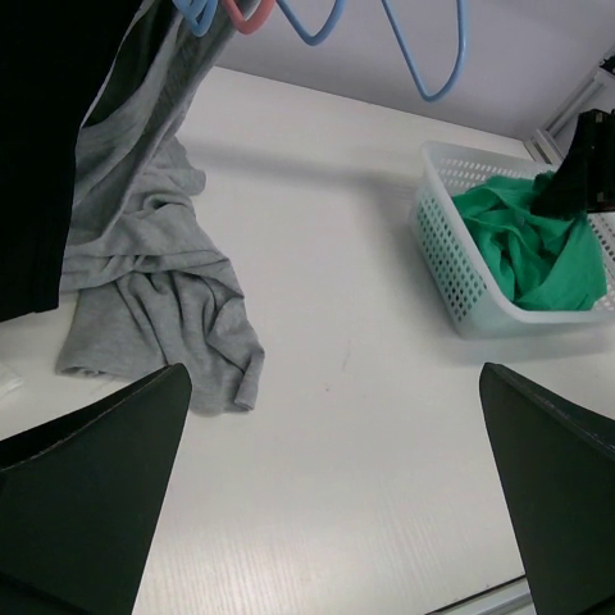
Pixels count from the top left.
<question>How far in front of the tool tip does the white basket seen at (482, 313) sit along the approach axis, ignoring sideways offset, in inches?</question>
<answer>10</answer>
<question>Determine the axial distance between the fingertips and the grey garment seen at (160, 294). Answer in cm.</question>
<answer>20</answer>
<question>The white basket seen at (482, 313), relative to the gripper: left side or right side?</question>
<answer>right</answer>
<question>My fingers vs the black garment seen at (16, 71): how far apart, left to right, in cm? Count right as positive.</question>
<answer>-15</answer>
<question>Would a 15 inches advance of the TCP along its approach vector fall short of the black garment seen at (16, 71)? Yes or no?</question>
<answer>no</answer>
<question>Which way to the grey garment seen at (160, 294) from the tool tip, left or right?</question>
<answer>left</answer>
